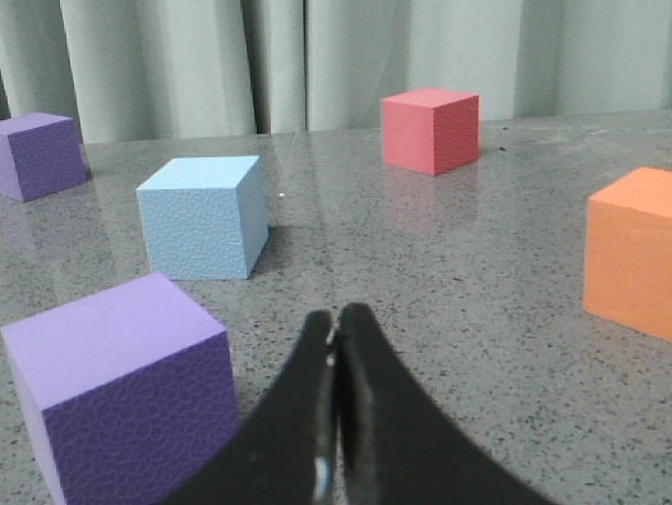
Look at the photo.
Could a parallel gripper set to 10 cm close around the pebbled blue block seen at (205,216)? Write 1 for yes and 0 for no.
1
how far away is the purple cube seen at (127,398) from the camera in this shot
Tell me briefly.
19.8 cm from the camera.
What's the distance to the orange cube seen at (666,257) from the camera position? Answer in a sentence.
It's about 28.2 cm away.
Measure the straight-line distance from the orange cube seen at (666,257) to the pebbled blue block seen at (205,216). Answer in a sentence.
My estimate is 24.0 cm.
